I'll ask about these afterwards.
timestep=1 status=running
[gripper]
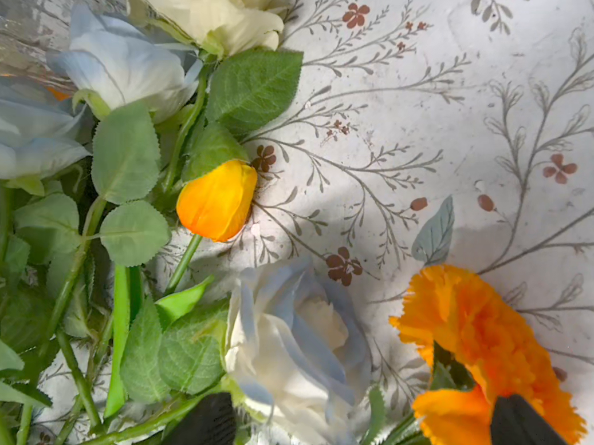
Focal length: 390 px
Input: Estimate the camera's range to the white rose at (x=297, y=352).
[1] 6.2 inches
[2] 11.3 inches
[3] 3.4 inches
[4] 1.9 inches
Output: [1]
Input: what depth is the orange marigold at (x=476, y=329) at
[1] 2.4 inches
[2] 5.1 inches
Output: [2]
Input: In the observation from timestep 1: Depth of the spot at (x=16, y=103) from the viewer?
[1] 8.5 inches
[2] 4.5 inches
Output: [1]
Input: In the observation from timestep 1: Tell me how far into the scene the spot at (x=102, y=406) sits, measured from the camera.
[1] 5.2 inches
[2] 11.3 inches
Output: [2]
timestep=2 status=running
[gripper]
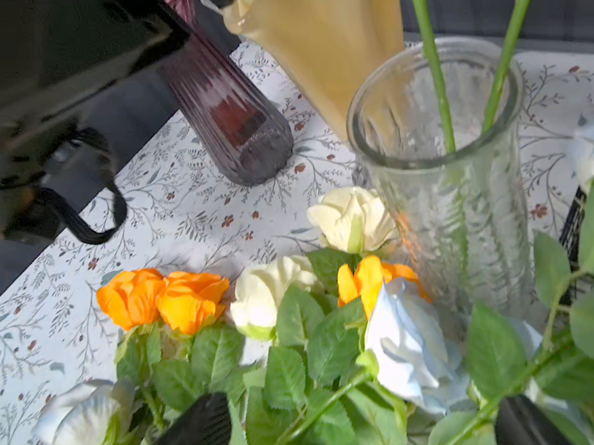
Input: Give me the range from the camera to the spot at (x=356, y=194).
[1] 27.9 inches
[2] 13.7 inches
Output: [2]
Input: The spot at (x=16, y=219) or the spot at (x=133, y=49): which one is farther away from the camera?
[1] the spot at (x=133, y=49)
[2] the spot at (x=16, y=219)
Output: [2]
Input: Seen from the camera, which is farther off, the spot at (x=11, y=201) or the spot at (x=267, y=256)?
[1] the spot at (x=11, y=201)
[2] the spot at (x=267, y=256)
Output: [2]
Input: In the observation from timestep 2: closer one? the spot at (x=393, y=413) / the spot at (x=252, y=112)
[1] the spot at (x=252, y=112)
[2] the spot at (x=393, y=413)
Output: [2]
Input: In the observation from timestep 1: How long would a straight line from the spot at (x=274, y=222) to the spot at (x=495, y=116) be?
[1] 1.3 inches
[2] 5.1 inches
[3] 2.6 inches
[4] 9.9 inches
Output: [2]
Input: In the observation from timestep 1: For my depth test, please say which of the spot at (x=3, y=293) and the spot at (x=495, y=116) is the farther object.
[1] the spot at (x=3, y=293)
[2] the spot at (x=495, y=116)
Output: [1]
